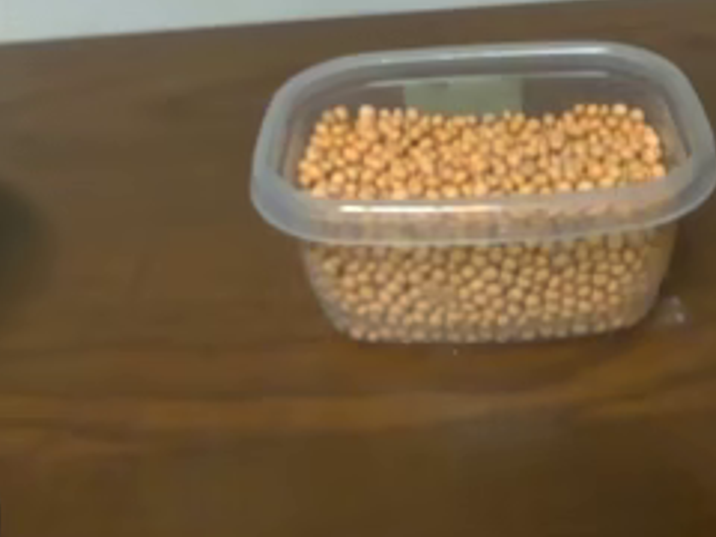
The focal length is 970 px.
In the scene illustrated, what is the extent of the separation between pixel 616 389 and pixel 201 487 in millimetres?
141

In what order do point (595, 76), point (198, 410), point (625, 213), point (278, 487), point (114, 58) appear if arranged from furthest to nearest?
point (114, 58), point (595, 76), point (198, 410), point (278, 487), point (625, 213)

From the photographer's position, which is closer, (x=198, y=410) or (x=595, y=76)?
(x=198, y=410)

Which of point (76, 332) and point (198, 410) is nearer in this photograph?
point (198, 410)

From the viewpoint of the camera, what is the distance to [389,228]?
0.304 meters

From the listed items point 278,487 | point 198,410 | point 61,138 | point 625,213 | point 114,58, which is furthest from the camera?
point 114,58

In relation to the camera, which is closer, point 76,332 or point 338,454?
point 338,454

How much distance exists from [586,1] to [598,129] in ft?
0.842

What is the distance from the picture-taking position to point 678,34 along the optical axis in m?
0.546

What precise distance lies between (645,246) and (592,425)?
6.2 centimetres

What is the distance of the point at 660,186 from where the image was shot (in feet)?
0.987

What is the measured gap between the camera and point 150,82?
1.850 feet

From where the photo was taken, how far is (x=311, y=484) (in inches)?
12.51

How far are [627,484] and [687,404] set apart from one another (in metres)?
0.041

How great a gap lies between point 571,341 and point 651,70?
11.0 cm

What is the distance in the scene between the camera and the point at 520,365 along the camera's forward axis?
34.7cm

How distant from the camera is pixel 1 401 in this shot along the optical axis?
1.201 feet

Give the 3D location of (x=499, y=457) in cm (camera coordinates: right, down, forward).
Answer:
(4.6, 6.0, 31.6)

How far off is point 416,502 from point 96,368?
137 mm

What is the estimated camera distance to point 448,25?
1.916 feet

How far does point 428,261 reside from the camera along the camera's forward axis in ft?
1.048

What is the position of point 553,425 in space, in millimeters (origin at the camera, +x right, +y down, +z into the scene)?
(66, 51, 324)

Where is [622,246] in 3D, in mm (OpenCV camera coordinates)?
(88, -7, 315)
